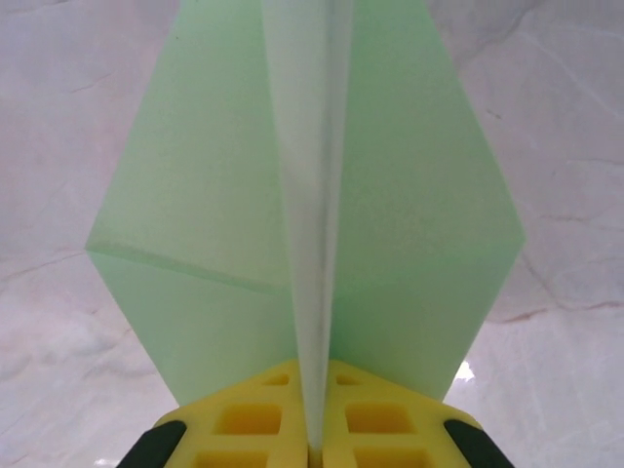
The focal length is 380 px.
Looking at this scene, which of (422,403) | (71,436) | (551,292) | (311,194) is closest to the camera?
(422,403)

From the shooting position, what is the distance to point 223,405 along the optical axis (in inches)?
2.69

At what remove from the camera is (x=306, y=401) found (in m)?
0.069

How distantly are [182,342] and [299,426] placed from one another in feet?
0.130

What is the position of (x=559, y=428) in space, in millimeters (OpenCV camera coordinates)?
(81, 62, 122)

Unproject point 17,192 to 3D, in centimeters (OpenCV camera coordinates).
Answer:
(-10.7, -1.6, 14.0)

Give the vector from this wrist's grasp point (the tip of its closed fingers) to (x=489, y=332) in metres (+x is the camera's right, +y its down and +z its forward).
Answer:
(0.056, -0.004, 0.027)

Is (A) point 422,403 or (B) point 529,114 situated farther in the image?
(B) point 529,114

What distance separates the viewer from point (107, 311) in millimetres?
143

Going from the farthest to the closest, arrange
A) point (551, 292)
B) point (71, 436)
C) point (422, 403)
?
point (71, 436) > point (551, 292) > point (422, 403)

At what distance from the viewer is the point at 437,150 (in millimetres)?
74

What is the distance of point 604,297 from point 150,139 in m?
0.131

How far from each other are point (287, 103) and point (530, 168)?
0.236 feet

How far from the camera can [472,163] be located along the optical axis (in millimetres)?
74

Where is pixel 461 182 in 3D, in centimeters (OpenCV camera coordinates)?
(3.0, -1.0, 7.4)

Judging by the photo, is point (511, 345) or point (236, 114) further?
point (511, 345)

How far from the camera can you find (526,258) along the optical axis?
113 mm

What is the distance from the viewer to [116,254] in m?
0.080

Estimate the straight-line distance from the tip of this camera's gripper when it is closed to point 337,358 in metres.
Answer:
0.011

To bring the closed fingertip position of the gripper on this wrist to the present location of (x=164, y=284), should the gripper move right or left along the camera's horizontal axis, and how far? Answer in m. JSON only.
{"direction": "left", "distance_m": 0.033}

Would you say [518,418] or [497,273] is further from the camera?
[518,418]

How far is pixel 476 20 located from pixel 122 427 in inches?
7.43

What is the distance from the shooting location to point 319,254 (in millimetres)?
89

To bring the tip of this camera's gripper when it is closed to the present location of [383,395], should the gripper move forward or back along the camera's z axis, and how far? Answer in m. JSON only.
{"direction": "back", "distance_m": 0.022}

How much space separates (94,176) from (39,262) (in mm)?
43

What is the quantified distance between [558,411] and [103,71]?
18.3 cm

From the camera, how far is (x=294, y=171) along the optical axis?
0.295 feet
